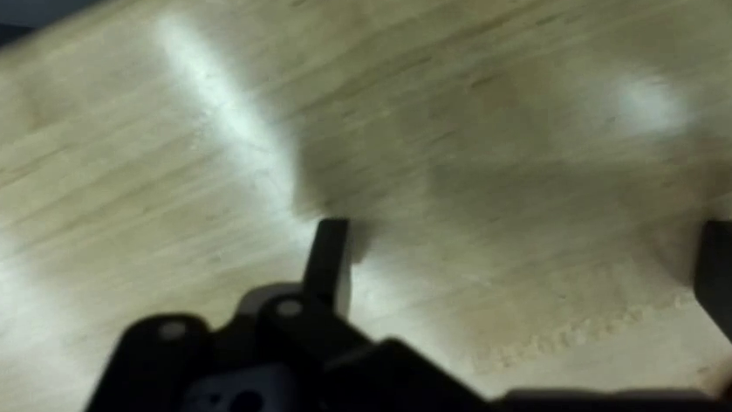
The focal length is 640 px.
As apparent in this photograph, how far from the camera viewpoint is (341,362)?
9.4cm

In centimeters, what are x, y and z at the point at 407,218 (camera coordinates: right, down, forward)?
(1.0, 0.3, 16.1)

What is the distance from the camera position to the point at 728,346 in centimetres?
16.2

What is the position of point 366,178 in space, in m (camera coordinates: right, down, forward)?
(0.000, -0.007, 0.159)

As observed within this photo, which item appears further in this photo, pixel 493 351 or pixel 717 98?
pixel 493 351

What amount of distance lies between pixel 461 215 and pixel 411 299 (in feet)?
0.089

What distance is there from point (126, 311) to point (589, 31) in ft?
0.458

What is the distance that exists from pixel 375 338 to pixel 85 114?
0.093m

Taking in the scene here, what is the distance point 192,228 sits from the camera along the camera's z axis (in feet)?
0.556

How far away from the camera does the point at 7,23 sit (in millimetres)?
1124

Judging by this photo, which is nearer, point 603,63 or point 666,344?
point 603,63

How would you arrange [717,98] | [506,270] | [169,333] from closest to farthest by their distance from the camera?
1. [169,333]
2. [717,98]
3. [506,270]

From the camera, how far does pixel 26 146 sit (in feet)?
0.550

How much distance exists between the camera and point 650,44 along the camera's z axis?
0.456 feet

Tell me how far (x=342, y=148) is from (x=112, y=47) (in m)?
0.060

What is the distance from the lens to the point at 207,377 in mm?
108

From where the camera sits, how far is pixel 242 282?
0.173 metres

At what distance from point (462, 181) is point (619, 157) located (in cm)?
3.8

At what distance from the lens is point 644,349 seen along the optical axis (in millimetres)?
165

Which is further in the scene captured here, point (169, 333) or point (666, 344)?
point (666, 344)

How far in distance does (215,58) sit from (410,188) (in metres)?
0.056

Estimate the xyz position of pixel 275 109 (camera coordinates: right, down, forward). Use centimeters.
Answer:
(-2.2, -2.3, 15.6)

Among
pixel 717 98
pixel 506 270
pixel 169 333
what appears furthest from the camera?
pixel 506 270
